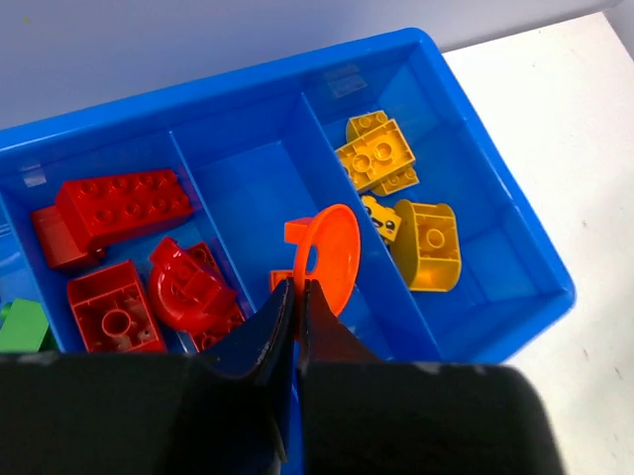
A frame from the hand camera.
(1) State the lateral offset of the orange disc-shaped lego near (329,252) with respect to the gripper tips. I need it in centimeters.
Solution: 1.2 right
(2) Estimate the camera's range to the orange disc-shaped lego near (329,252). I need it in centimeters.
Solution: 17.6
